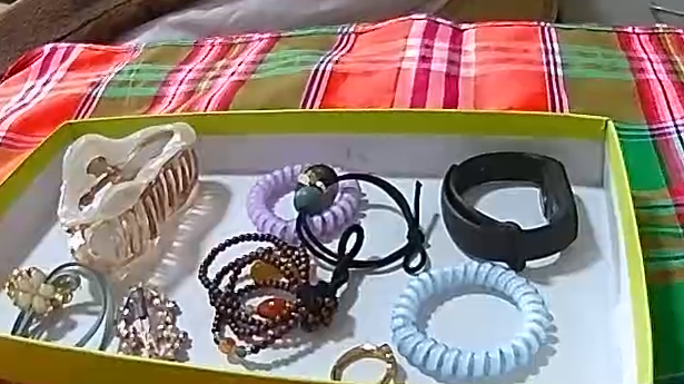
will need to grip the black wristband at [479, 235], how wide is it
Approx. 5.3 cm

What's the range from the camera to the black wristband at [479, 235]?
Approx. 25.9 cm

